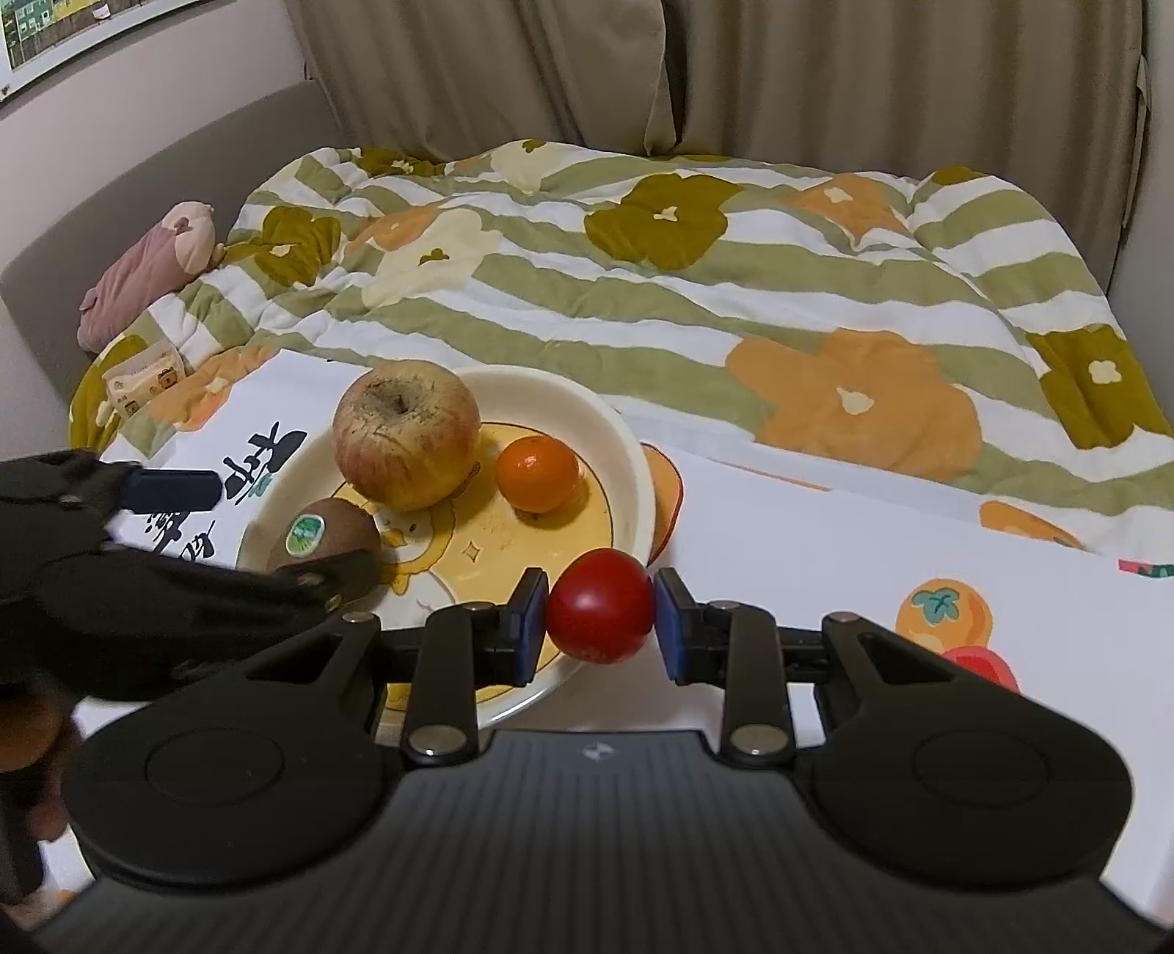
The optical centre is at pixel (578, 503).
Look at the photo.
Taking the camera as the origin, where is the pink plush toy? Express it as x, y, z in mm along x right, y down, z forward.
-824, -398, 792
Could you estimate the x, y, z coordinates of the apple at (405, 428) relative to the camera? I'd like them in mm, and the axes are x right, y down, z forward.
-79, -9, 221
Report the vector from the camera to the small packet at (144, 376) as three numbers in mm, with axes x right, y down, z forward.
-766, -128, 693
